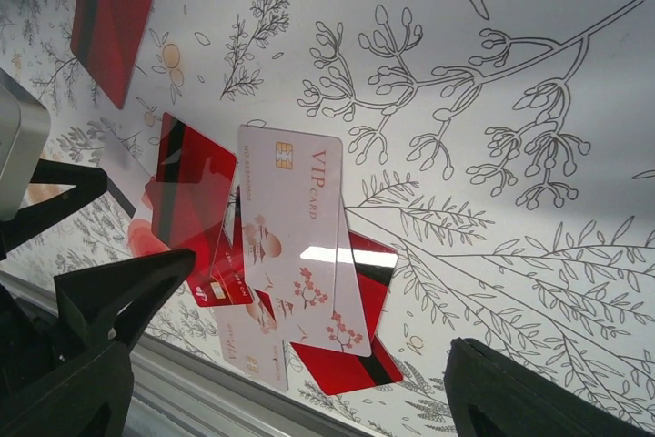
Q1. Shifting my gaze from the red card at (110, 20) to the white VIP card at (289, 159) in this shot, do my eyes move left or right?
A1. Right

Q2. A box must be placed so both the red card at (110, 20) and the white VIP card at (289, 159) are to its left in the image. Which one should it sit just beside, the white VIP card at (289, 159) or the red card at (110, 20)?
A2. The white VIP card

